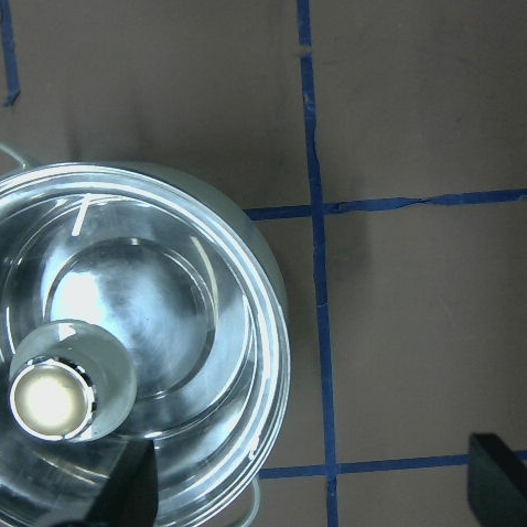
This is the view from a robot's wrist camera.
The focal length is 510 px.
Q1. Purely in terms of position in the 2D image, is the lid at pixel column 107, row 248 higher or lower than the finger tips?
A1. higher

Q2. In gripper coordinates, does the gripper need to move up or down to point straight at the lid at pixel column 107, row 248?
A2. up

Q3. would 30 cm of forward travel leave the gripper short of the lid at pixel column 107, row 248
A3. no

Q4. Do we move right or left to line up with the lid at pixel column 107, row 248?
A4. left

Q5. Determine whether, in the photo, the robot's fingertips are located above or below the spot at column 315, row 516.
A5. above

